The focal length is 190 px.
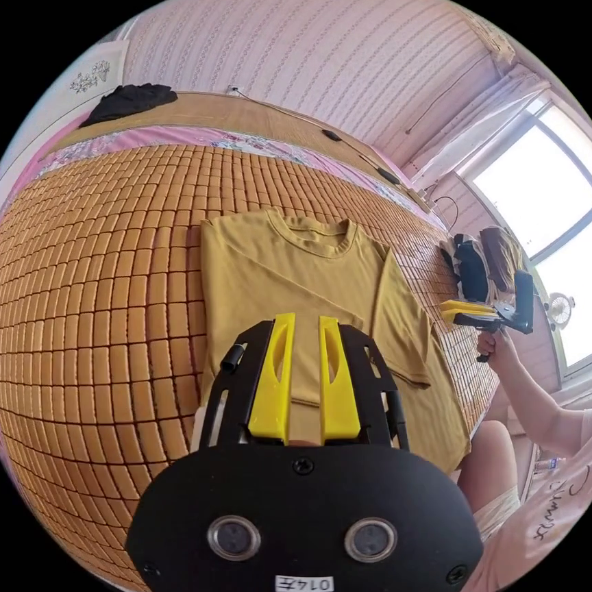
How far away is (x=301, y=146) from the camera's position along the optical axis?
60.5 centimetres

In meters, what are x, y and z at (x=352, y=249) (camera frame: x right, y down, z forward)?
(0.111, -0.094, 0.370)

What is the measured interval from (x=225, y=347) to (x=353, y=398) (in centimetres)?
16.1

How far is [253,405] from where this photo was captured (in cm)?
6.5

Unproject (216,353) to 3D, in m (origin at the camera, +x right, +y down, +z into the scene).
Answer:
(-0.083, 0.058, 0.185)

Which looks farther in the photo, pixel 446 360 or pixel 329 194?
pixel 329 194

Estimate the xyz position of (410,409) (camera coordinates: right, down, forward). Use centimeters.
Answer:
(18.4, 18.0, 24.1)

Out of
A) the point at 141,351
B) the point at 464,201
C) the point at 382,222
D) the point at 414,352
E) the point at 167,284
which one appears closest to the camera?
the point at 141,351

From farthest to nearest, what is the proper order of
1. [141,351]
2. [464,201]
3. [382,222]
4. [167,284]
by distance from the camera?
[464,201], [382,222], [167,284], [141,351]

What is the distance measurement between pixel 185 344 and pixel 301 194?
38.0 cm

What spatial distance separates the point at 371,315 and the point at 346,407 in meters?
0.268

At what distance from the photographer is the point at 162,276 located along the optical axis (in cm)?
19.9

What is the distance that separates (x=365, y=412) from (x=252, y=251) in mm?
250

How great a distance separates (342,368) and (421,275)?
51.8cm

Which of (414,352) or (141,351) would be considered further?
(414,352)

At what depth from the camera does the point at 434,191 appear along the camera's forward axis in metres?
1.434

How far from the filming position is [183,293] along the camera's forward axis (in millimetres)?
202

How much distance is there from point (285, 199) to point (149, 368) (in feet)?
1.202

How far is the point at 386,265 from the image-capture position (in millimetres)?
392

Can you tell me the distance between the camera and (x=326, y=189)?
47.0cm

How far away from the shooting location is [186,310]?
0.196 metres

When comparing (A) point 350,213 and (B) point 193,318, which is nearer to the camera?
(B) point 193,318

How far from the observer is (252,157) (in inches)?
16.63
